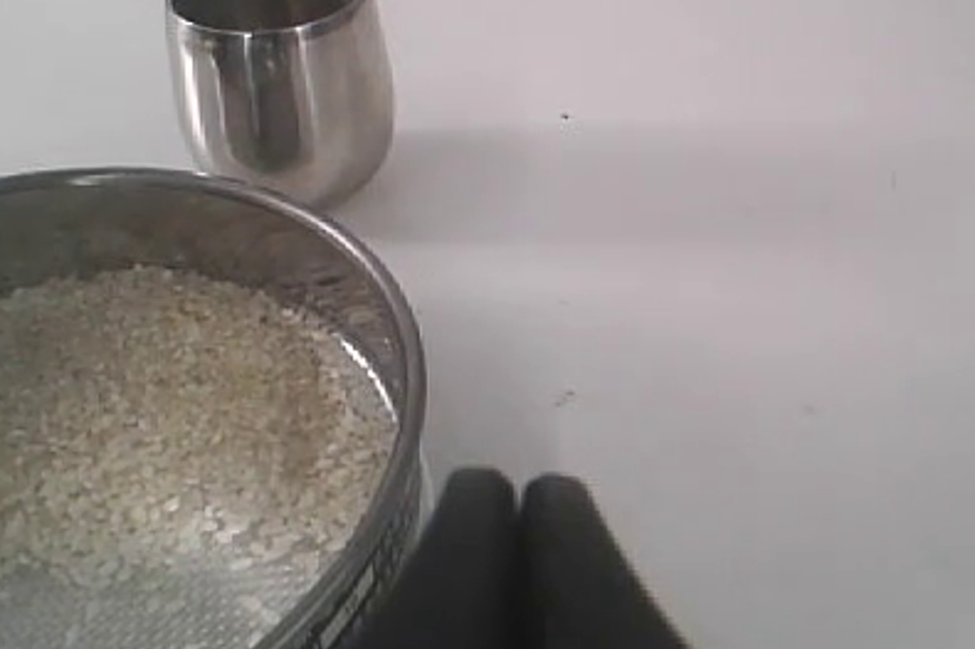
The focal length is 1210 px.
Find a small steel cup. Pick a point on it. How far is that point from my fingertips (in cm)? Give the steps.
Where the fingertips would meet: pixel (512, 564), depth ≈ 12.0 cm
Small steel cup: pixel (277, 35), depth ≈ 38.6 cm
Ahead = object depth − fingertip depth = 38.6 − 12.0 = 26.6 cm
Right of the fingertips ≈ -7.6 cm
Down from the fingertips ≈ -9.7 cm
Total distance = √(ahead² + right² + down²) = √(26.6² + (-7.6)² + (-9.7)²) = 29.3 cm
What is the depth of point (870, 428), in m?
0.344
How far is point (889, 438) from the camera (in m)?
0.340
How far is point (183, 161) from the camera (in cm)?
47.0
